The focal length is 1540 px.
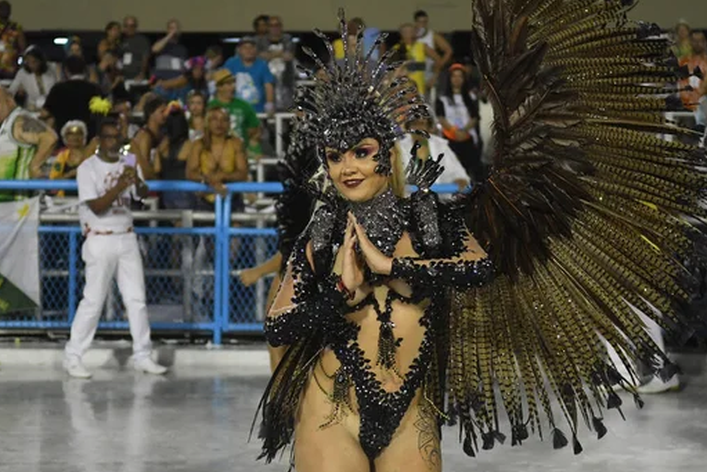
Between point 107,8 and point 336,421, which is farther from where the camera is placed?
point 107,8

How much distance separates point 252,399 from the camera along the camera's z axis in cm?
1096

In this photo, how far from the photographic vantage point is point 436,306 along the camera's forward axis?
4948 millimetres

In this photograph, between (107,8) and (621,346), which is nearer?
(621,346)

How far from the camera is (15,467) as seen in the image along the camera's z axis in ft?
27.8

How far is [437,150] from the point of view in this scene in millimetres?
12156

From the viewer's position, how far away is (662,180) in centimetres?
514

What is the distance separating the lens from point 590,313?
16.8ft

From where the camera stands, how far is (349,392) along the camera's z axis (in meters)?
4.84

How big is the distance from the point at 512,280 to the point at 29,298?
8017 mm

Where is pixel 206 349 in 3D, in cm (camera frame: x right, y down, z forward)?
(-120, 93, 1260)

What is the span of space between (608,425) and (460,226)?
5.39 meters

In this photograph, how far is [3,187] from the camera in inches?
492

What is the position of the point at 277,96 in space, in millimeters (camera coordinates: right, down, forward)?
(-767, -1408, 15519)

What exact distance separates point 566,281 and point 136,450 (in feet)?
14.6

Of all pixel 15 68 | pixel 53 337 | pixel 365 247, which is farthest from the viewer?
pixel 15 68

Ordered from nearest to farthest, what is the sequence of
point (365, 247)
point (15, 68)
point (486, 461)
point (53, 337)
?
point (365, 247), point (486, 461), point (53, 337), point (15, 68)

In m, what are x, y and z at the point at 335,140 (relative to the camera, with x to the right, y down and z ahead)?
(-0.06, -0.30, 4.77)

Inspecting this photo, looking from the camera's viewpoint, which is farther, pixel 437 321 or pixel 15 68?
pixel 15 68

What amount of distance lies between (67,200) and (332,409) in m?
8.30

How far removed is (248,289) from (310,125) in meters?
7.84

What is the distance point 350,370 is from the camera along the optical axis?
15.9 feet

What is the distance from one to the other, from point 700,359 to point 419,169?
25.3 ft
